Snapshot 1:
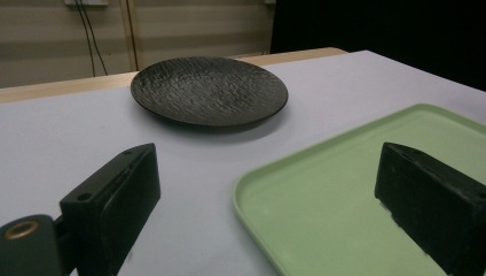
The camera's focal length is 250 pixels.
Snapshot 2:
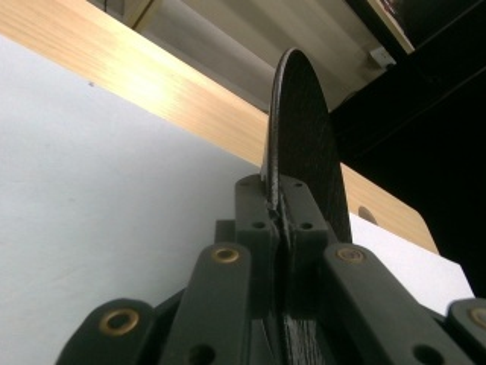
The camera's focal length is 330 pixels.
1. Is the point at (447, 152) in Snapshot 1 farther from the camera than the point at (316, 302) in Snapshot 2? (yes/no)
yes
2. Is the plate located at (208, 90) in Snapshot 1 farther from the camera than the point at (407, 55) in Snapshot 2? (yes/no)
no
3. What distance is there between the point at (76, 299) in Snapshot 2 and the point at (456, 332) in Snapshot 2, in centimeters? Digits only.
11.5
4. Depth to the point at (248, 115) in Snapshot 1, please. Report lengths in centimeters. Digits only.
30.0
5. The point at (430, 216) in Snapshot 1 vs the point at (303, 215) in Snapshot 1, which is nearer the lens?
point at (430, 216) in Snapshot 1
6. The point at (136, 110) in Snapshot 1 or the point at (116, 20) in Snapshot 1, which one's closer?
point at (136, 110) in Snapshot 1
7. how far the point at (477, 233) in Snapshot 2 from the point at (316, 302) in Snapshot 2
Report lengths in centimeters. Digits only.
120.4
